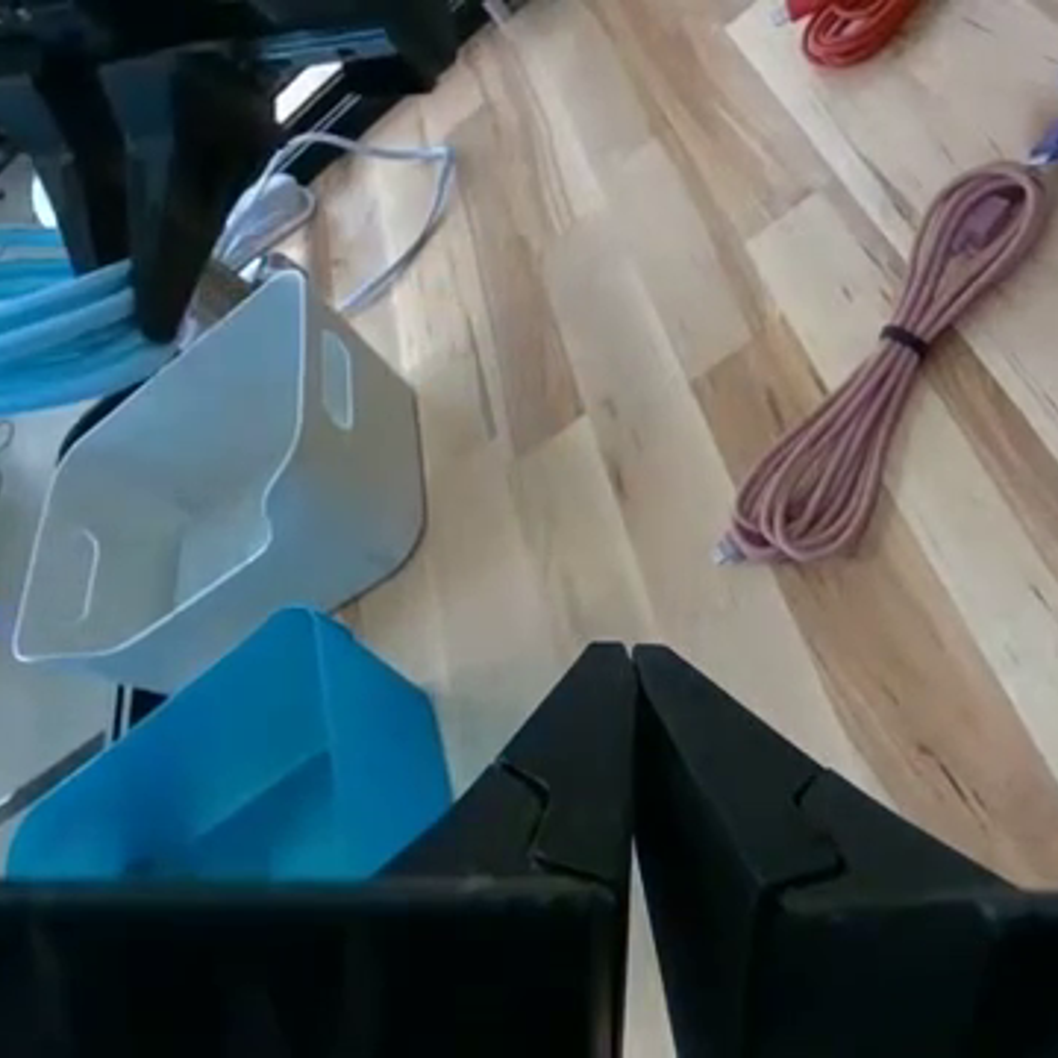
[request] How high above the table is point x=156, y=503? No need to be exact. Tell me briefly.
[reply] Measured up from the table, point x=156, y=503 is at 4 cm.
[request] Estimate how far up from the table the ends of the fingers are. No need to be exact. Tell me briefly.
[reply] The tool tip's height over the table is 17 cm.
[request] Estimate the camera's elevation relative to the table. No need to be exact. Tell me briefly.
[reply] The camera is 26 cm above the table.
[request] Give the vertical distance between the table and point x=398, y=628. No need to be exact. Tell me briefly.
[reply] Measured up from the table, point x=398, y=628 is at 0 cm.
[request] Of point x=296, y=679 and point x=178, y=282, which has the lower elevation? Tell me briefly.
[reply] The one that's lower is point x=296, y=679.
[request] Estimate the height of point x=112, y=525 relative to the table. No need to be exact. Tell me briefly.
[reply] Relative to the table, the height of point x=112, y=525 is 6 cm.
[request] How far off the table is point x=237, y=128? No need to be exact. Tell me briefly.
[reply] Measured up from the table, point x=237, y=128 is at 18 cm.
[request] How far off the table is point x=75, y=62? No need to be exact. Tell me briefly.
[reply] Point x=75, y=62 is 22 cm above the table.
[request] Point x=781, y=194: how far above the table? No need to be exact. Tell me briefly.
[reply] Relative to the table, the height of point x=781, y=194 is 0 cm.
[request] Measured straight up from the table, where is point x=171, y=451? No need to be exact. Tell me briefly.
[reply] Measured up from the table, point x=171, y=451 is at 5 cm.
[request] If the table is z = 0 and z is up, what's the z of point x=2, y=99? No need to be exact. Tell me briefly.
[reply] Measured up from the table, point x=2, y=99 is at 22 cm.
